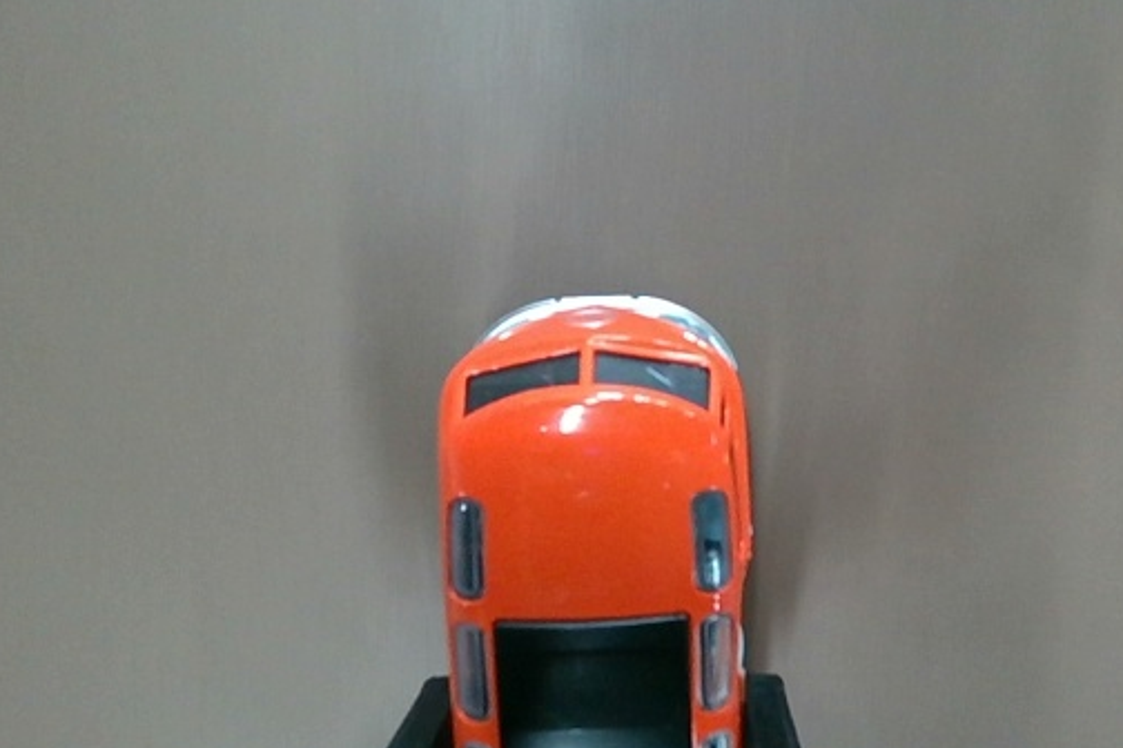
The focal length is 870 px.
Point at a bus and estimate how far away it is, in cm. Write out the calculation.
Location: (596, 495)
Endpoints: (446, 607), (740, 607)
Span in the image = 740 − 446 = 294 px
True span ≈ 4.2 cm
Distance from the camera = focal length × true span ÷ span in the image = 870 × 4.2 ÷ 294 = 12.4 cm
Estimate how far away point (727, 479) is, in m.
0.126
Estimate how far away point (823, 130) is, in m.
0.160
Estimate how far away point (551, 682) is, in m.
0.121
